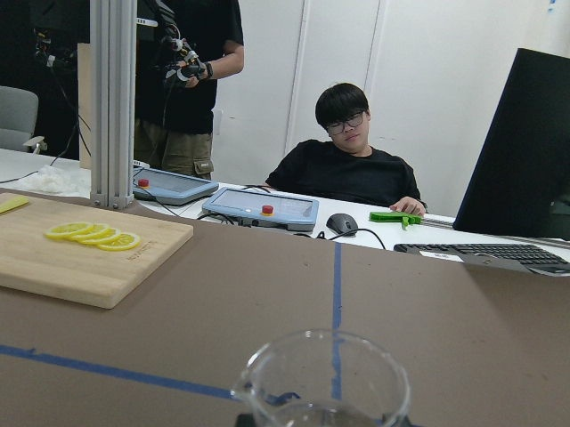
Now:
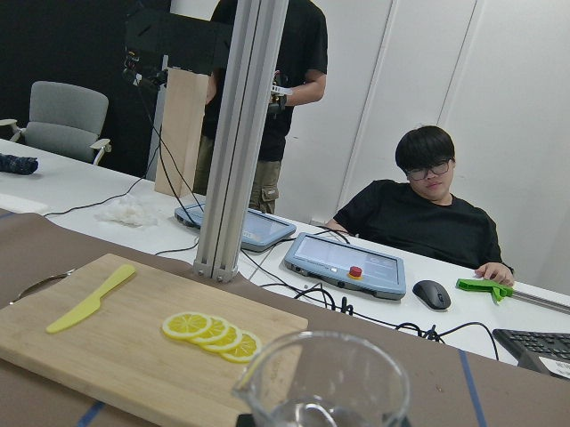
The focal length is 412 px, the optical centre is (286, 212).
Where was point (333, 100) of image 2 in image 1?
[264, 78]
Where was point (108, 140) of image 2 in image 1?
[41, 138]
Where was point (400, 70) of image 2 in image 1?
[323, 43]
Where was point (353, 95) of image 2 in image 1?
[282, 71]
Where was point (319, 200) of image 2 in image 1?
[262, 177]
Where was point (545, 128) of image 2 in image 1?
[462, 85]
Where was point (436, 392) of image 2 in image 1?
[303, 266]
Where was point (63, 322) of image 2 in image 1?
out of view
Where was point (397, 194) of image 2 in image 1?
[320, 151]
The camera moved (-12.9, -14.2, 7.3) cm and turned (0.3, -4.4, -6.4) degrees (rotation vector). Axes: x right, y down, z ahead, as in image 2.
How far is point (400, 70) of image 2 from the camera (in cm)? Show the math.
Match in image 1: (323, 43)
Lens distortion: small
Without the rotation = (323, 43) rotated by (-0.3, 4.4, 6.4) degrees = (374, 51)
Parallax in x = 374 - 400 = -26 px
Pixels from centre = 374 - 286 = 88 px
Depth = (focal length · move right - pixels from centre · move ahead) / parallax = (412 · (-12.9) - 88 · 7.3) / (-26) = (-5314.8 - 642.4) / (-26) = -5957.2 / (-26) = 229.1 cm
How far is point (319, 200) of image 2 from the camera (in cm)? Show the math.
Match in image 1: (262, 177)
Lens distortion: small
Without the rotation = (262, 177) rotated by (-0.3, 4.4, 6.4) degrees = (298, 179)
Parallax in x = 298 - 319 = -21 px
Pixels from centre = 298 - 286 = 12 px
Depth = (focal length · move right - pixels from centre · move ahead) / parallax = (412 · (-12.9) - 12 · 7.3) / (-21) = (-5314.8 - 87.6) / (-21) = -5402.4 / (-21) = 257.3 cm
